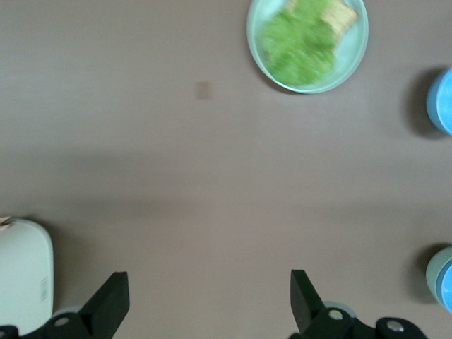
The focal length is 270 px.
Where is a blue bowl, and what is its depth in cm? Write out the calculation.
Location: (440, 93)
Edges: (439, 75), (439, 129)
Size in the image = 129 - 75 = 54 px
Physical size ≈ 9.2 cm
Distance from the camera = focal length × physical size / size in the image = 270 × 9.2 / 54 = 46.0 cm
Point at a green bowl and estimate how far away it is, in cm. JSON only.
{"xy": [350, 49], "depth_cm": 47.1}
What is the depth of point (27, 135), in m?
0.477
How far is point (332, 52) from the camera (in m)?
0.453
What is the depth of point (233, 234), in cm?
53.1
